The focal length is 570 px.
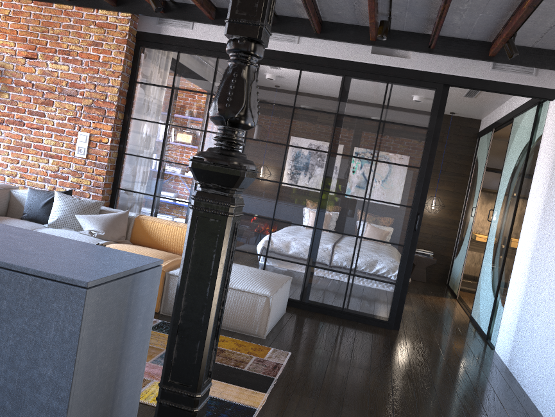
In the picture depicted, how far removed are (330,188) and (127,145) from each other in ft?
7.14

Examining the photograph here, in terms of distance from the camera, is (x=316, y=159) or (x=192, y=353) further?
(x=316, y=159)

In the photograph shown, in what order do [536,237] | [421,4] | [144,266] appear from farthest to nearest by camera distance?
[536,237]
[421,4]
[144,266]

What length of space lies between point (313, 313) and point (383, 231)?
104 centimetres

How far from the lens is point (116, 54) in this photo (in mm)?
5713

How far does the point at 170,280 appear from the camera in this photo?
449cm

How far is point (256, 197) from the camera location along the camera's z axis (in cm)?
570

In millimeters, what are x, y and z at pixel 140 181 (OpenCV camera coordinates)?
(-1431, -282, 5917)

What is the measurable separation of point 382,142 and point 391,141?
0.08 meters

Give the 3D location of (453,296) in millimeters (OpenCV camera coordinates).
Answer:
(2538, 1272, 8285)

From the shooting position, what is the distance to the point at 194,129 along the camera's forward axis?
5.79 meters

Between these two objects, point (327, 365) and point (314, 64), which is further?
point (314, 64)

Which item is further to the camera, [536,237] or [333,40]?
[333,40]

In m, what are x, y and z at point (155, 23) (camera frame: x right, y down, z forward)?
(-1.25, -1.89, 5.81)

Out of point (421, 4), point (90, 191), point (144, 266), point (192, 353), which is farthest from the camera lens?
point (90, 191)

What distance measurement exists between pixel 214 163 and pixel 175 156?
408cm

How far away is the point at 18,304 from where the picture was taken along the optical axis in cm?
173

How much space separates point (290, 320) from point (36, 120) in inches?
132

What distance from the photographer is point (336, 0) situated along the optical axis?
15.3 feet

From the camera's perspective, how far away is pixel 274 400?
10.6ft

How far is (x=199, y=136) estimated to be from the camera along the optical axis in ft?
19.0

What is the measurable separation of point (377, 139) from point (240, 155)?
374cm

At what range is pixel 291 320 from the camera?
5.12m
